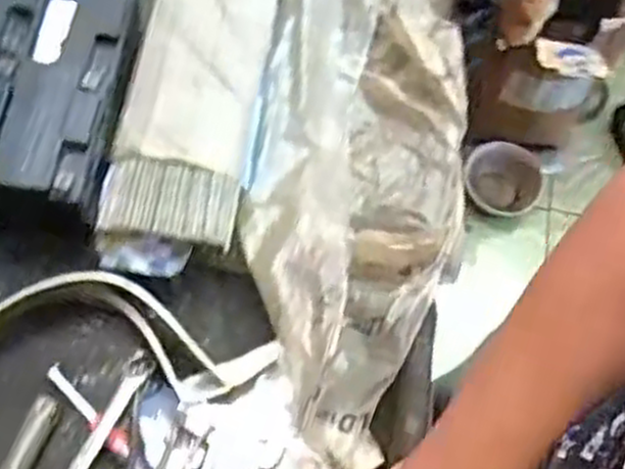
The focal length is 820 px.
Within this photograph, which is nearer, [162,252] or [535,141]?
[162,252]

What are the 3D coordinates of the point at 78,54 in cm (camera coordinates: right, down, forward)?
(-19.2, -14.8, 66.2)

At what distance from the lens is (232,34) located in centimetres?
70.7

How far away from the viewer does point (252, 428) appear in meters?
0.638

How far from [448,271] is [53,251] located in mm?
332

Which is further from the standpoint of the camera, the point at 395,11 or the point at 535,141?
the point at 535,141

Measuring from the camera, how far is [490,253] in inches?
62.11

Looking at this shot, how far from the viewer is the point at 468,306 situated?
5.325 ft

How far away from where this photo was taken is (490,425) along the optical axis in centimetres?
46.7

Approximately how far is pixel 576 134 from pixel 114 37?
112.4cm

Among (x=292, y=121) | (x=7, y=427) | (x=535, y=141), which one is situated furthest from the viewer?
(x=535, y=141)

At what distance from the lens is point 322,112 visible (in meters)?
0.728

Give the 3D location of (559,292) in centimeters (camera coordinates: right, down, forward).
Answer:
(13.1, 3.1, 44.1)

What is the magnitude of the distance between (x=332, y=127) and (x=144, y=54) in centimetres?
17.6

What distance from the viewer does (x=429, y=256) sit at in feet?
2.107

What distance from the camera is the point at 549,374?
44.7 cm

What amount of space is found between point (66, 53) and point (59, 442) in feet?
1.014

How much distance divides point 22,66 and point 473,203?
40.44 inches

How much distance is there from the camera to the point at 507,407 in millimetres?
463

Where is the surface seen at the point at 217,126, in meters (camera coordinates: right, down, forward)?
(-0.079, -0.090, 0.672)

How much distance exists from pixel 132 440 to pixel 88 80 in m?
0.285

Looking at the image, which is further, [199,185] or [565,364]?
[199,185]

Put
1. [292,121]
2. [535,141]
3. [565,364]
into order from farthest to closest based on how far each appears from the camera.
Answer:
[535,141], [292,121], [565,364]
